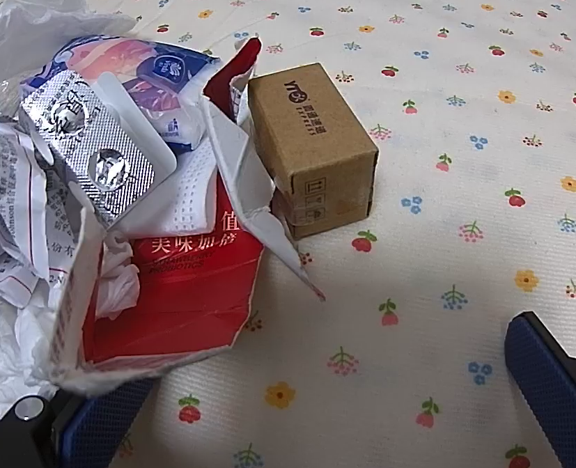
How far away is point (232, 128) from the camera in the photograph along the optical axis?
10.6 centimetres

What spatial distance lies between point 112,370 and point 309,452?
53 mm

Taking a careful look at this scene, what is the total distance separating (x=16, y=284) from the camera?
0.321 ft

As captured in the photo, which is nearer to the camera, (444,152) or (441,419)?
(441,419)

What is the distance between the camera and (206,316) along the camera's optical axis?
0.334ft

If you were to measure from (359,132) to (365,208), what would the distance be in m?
0.026

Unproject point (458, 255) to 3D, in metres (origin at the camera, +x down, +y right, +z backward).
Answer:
(0.007, 0.052, -0.125)

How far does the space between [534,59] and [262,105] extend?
0.478ft

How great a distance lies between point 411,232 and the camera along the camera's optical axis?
0.131m

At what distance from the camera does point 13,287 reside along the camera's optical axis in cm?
9.7

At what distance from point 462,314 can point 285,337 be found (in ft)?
0.166

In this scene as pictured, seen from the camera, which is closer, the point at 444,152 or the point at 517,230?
the point at 517,230

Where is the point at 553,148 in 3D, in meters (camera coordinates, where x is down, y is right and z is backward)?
(-0.032, 0.104, -0.143)

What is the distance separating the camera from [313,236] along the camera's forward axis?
13.5 cm

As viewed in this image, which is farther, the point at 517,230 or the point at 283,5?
the point at 283,5

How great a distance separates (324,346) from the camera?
116 mm

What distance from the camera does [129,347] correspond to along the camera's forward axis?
9.1 centimetres

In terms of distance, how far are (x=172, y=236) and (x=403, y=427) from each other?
0.256 feet

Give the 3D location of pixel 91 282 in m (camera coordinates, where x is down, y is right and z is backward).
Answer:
(0.011, -0.042, -0.085)

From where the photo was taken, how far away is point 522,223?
128mm

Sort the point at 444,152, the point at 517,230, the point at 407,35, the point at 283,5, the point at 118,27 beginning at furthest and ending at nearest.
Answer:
the point at 283,5 → the point at 407,35 → the point at 118,27 → the point at 444,152 → the point at 517,230

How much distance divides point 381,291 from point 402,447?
46 mm

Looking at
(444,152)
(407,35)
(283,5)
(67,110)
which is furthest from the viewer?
(283,5)
